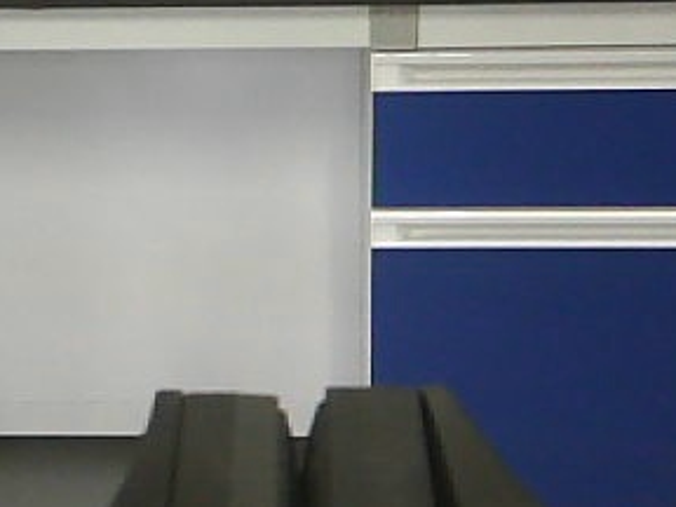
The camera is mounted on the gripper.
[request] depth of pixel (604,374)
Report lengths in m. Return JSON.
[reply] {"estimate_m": 1.07}
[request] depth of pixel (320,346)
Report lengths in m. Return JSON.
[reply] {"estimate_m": 1.47}
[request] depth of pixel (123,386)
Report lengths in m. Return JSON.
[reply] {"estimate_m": 1.51}
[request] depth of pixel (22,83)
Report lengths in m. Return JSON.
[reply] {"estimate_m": 1.31}
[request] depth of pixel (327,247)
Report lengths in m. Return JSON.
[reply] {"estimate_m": 1.40}
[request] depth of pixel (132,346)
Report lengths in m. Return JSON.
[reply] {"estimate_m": 1.48}
